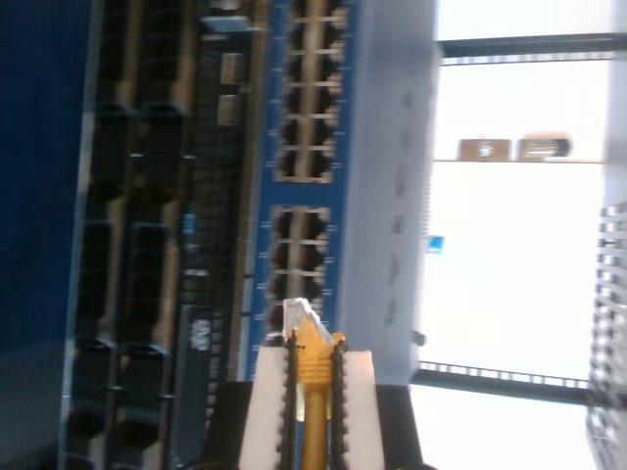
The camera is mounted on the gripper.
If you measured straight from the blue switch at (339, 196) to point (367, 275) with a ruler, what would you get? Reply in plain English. That's roughly 5.7 centimeters.
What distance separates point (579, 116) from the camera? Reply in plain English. Close to 262.2 centimeters.
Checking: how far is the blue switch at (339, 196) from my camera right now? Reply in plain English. About 25.5 centimeters from the camera.
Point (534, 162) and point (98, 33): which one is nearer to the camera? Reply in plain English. Should be point (98, 33).
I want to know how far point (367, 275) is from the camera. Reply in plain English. About 29.5 centimeters from the camera.
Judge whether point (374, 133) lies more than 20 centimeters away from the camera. Yes
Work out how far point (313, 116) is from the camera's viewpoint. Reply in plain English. Roughly 25.9 centimeters.
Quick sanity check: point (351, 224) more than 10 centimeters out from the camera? Yes
